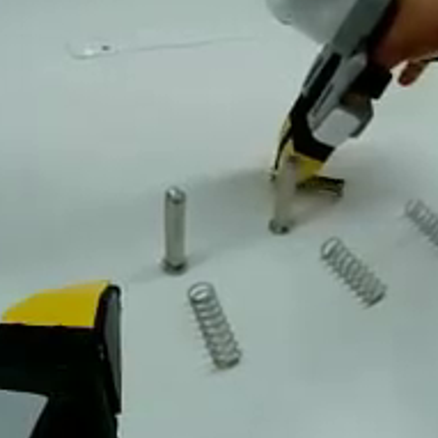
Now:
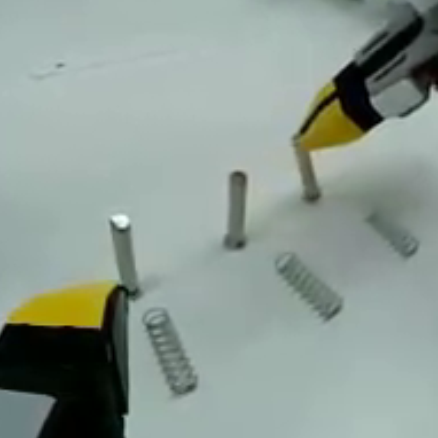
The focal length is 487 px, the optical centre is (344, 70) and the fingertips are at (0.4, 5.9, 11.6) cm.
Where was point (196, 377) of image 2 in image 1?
[240, 352]
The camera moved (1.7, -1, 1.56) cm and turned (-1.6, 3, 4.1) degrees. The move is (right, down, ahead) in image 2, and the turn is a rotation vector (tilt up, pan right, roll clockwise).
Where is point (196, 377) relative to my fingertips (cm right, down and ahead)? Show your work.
Same point in image 1: (240, 352)
Lens distortion: too large to triangulate
Estimated depth ≈ 21.2 cm
Right of the camera ≈ -7.8 cm
Down from the camera ≈ 16.3 cm
From the fingertips = (right, down, depth) - fingertips = (-7.8, 16.3, 21.2) - (0.4, 5.9, 11.6) = (-8.2, 10.4, 9.6) cm
Would the fingertips close on that exact spot? no
